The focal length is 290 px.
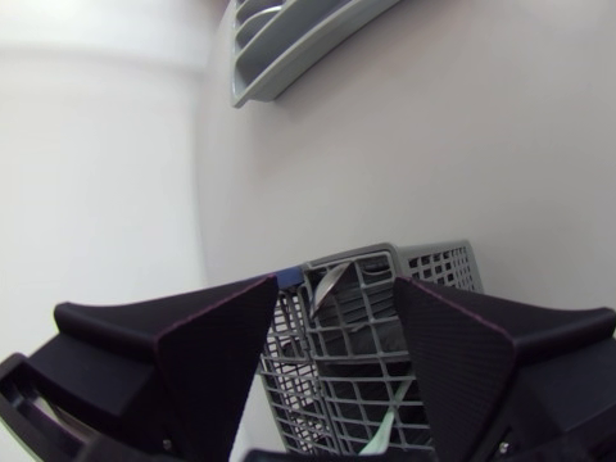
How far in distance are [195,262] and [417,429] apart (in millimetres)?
569

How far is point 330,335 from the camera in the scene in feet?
0.49

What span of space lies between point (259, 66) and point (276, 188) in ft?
0.64

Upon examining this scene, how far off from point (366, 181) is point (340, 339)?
0.17 m

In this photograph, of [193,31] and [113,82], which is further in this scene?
[193,31]

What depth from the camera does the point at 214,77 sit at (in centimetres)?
58.6

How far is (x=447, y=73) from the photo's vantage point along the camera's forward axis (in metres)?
0.20

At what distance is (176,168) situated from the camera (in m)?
0.62

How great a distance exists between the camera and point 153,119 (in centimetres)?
60.2

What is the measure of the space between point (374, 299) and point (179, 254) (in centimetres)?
53.9

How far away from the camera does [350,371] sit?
0.14m

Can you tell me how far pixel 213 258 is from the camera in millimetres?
559

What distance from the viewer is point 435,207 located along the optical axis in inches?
8.87

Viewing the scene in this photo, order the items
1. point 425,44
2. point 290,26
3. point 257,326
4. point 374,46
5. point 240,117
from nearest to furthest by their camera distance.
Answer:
point 257,326 → point 425,44 → point 374,46 → point 290,26 → point 240,117

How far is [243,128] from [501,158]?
40.3 cm

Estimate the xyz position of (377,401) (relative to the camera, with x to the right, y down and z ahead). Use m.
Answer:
(0.034, 0.089, 0.130)

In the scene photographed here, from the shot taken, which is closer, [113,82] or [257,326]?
[257,326]

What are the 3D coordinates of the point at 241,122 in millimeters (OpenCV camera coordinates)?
(-118, -185, 471)

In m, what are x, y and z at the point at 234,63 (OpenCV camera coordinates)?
(-0.116, -0.247, 0.375)

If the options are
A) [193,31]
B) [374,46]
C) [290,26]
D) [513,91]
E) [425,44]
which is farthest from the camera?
[193,31]

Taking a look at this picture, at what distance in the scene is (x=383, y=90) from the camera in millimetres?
258

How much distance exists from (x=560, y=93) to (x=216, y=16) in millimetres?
1093

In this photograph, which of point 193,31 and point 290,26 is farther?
point 193,31
